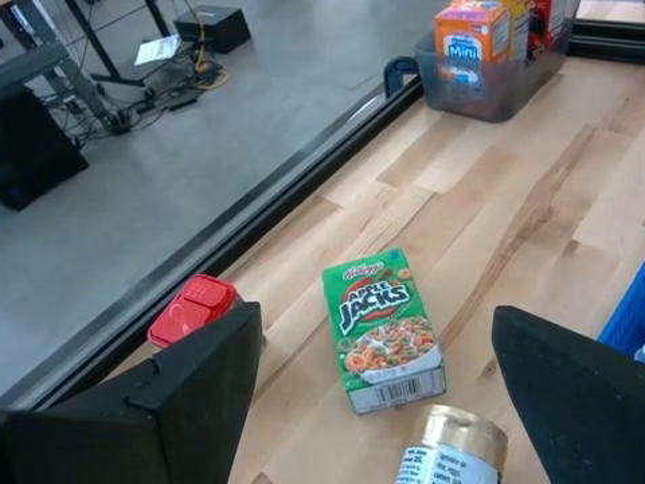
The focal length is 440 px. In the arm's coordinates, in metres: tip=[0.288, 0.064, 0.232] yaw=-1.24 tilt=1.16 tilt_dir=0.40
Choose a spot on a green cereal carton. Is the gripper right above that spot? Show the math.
Green cereal carton: pixel (386, 347)
Going straight down, the gripper lands: below the image
Offset right in the image ≈ -0.003 m
Offset up in the image ≈ 0.116 m
Image right, in the arm's axes = (cos(yaw), sin(yaw)) = (cos(-1.24), sin(-1.24)) = (0.325, -0.946)
Image up, in the arm's axes = (-sin(yaw), cos(yaw)) = (0.946, 0.325)
Move = offset right · image right + offset up · image up = -0.003 · (0.325, -0.946) + 0.116 · (0.946, 0.325) = (0.109, 0.041) m
New position = tip + move = (0.288, 0.064) + (0.109, 0.041) = (0.397, 0.105) m
Distance to move = √(0.109² + 0.041²) = 0.116 m
Lined up (within 0.02 m)? 0.116 ≥ 0.02, so no
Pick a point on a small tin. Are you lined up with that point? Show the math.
Small tin: pixel (456, 452)
Going straight down, the gripper lands: below the image
Offset right in the image ≈ 0.033 m
Offset up in the image ≈ 0.033 m
Image right, in the arm's axes = (cos(yaw), sin(yaw)) = (cos(-1.24), sin(-1.24)) = (0.325, -0.946)
Image up, in the arm's axes = (-sin(yaw), cos(yaw)) = (0.946, 0.325)
Move = offset right · image right + offset up · image up = 0.033 · (0.325, -0.946) + 0.033 · (0.946, 0.325) = (0.042, -0.020) m
New position = tip + move = (0.288, 0.064) + (0.042, -0.020) = (0.330, 0.044) m
Distance to move = √(0.042² + (-0.020)²) = 0.047 m
Lined up (within 0.02 m)? 0.047 ≥ 0.02, so no
